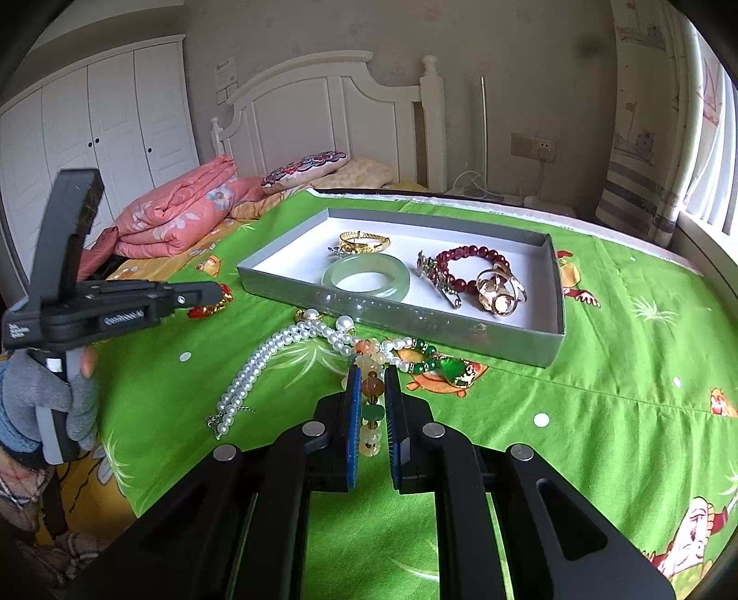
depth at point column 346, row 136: 113.0 cm
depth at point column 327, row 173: 101.8 cm
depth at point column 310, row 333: 21.7 cm
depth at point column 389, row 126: 101.3 cm
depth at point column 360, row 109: 101.7 cm
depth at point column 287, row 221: 43.0 cm
